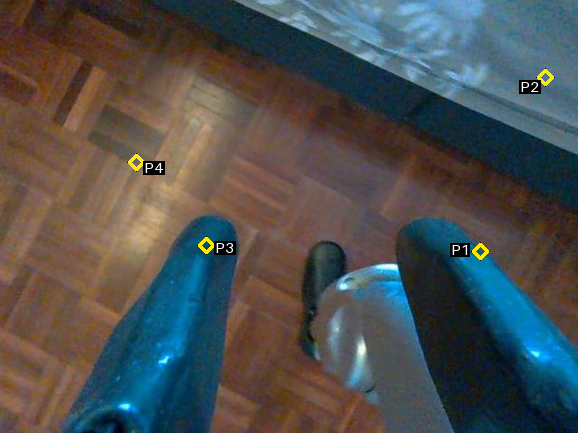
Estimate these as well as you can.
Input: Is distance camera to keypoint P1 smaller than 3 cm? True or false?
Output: False
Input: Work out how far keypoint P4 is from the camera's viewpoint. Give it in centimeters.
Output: ~65.3 cm
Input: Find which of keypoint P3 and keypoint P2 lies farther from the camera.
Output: Keypoint P2
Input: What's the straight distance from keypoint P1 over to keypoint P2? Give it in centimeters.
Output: ~39.2 cm
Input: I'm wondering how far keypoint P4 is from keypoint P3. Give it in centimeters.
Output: ~63.6 cm
